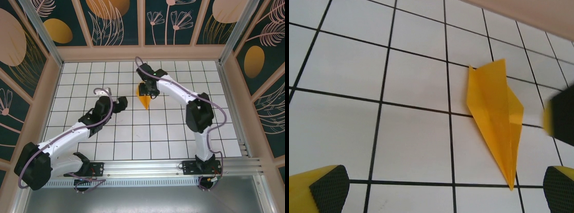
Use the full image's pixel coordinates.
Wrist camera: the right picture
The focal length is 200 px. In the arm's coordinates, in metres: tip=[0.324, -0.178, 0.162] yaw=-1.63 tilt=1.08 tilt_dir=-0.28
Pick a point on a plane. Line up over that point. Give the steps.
Plane: pixel (495, 110)
Going straight down, the gripper lands at: (388, 207)
Offset right in the picture: about 0.138 m
Offset up in the picture: about 0.138 m
Picture right, in the arm's axes = (cos(yaw), sin(yaw)) = (cos(-1.63), sin(-1.63)) = (-0.059, -0.998)
Picture up, in the arm's axes = (-sin(yaw), cos(yaw)) = (0.998, -0.059)
Move = offset right * picture right + offset up * picture up = 0.138 * (-0.059, -0.998) + 0.138 * (0.998, -0.059) = (0.130, -0.146) m
Goal = tip + move = (0.324, -0.178) + (0.130, -0.146) = (0.454, -0.324) m
Distance to move = sqrt(0.130^2 + (-0.146)^2) = 0.195 m
Lined up before the move (within 0.02 m)? 0.195 >= 0.02, so no
